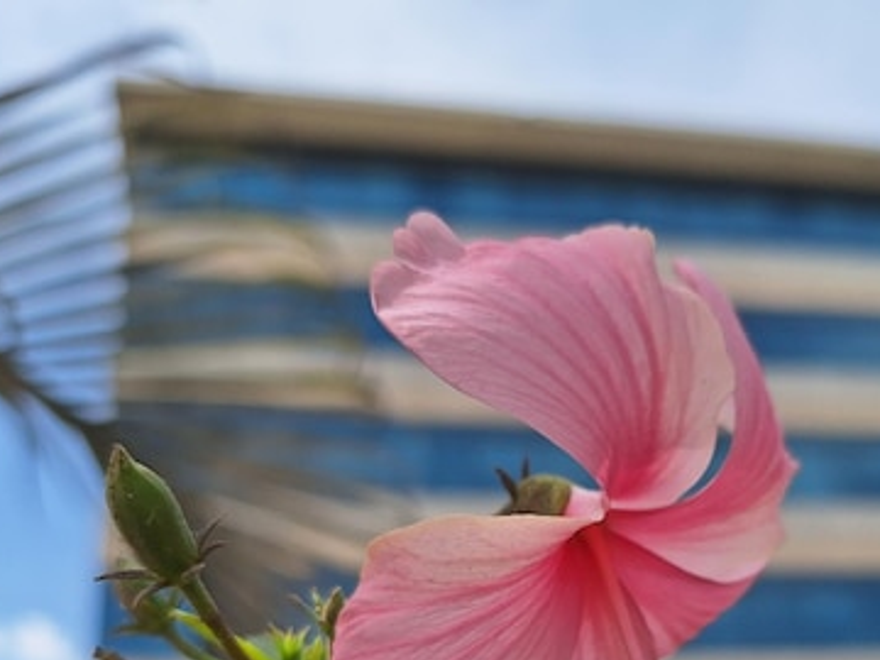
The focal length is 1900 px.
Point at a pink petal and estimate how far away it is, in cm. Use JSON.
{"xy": [568, 345], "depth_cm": 32.7}
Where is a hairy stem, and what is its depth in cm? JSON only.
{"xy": [240, 653], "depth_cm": 33.0}
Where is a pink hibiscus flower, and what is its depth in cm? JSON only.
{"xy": [583, 543], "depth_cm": 36.5}
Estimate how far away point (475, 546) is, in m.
0.33
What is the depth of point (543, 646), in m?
0.35
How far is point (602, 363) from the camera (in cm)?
33.4
